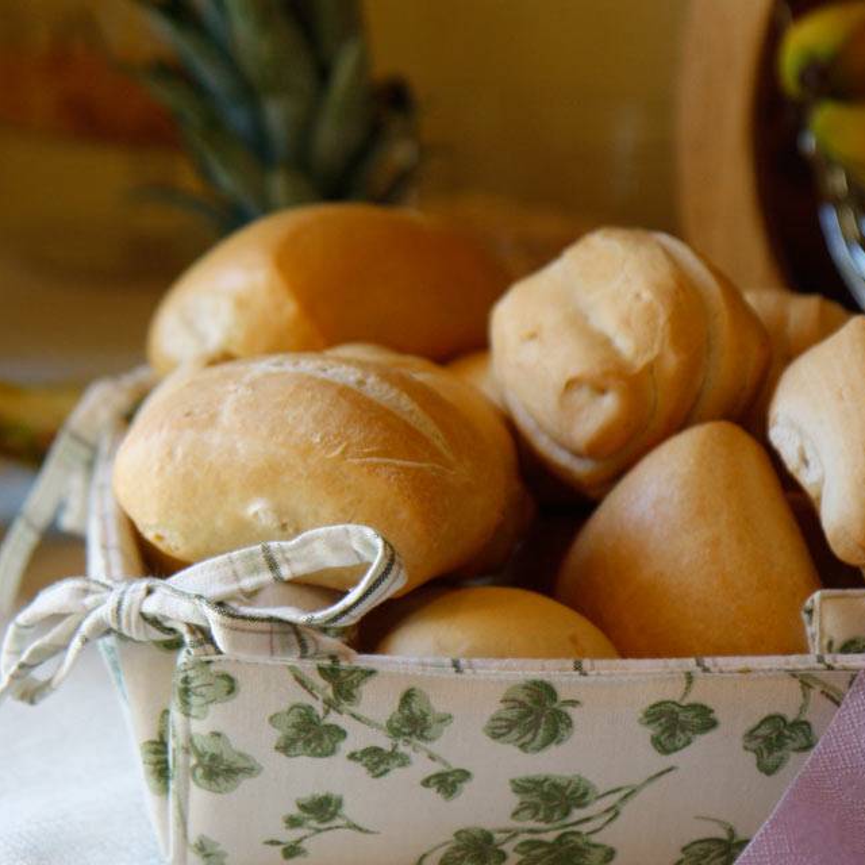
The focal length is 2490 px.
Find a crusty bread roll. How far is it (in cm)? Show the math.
Pixel: (316, 461)
Opposite edges: (119, 454), (514, 464)
Apparent size = √((514 - 119)² + (464 - 454)²) = 395 px
Real size ≈ 9.3 cm
Distance = focal length · real size / apparent size = 2490 · 9.3 / 395 = 58.6 cm
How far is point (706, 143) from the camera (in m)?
0.883
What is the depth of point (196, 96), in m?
0.948
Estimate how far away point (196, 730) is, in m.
0.552
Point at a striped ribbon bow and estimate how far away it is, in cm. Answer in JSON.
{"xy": [192, 615], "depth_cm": 54.7}
